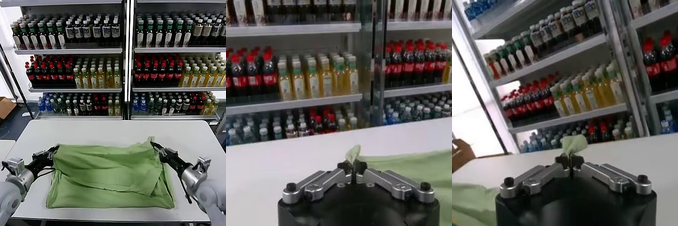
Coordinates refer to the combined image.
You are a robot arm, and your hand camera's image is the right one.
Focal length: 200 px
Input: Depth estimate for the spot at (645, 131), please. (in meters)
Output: 0.952 meters from the camera.
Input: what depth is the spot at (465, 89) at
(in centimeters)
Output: 254.9 centimeters or so.
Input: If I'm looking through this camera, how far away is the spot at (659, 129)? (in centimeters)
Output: Estimated at 103.3 centimeters.
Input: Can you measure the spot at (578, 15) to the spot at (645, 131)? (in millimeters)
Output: About 662 millimeters, straight-line.
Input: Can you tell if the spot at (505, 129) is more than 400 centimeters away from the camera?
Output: no
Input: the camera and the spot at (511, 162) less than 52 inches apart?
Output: yes
